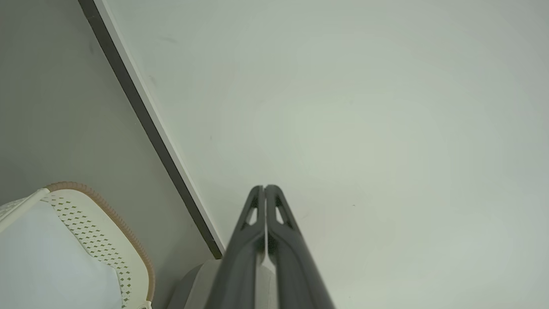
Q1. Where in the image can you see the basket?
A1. x=91, y=232

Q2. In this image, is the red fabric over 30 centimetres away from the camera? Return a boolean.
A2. not in view

